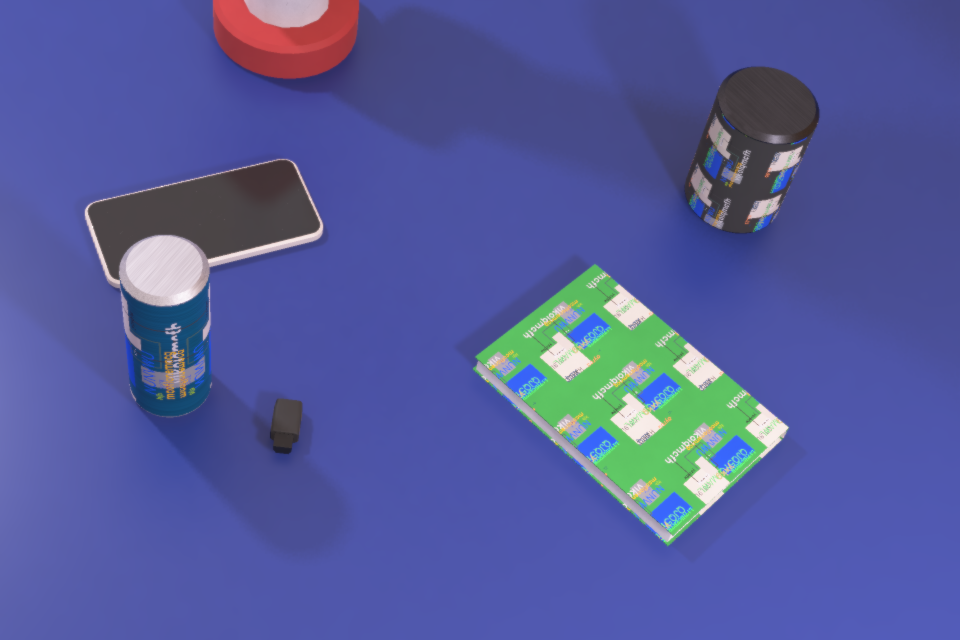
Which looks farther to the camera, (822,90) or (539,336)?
(822,90)

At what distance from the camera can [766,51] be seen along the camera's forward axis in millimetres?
1308

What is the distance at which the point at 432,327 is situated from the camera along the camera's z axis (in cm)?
110.5

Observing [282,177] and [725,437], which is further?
[282,177]

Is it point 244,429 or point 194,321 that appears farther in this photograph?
point 244,429

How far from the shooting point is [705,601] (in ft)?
3.31

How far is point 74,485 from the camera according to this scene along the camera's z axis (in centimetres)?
100.0

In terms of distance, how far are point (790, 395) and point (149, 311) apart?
1.488 feet

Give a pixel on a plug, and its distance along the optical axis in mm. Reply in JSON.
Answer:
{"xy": [285, 424], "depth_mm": 1030}

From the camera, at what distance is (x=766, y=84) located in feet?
3.71

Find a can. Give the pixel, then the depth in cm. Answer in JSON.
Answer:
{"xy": [167, 324], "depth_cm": 94.6}

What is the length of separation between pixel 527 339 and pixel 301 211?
0.19 metres

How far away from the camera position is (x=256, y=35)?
1196 millimetres

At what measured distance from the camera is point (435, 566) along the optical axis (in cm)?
100.0

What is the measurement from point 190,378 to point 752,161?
1.385ft

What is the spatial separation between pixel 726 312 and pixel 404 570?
1.041ft

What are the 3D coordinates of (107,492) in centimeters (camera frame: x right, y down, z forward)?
(-23.6, 10.9, 100.0)

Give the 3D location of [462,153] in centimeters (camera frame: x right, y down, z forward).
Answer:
(-1.3, -12.7, 120.1)

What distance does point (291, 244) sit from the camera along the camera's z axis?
1.13 m
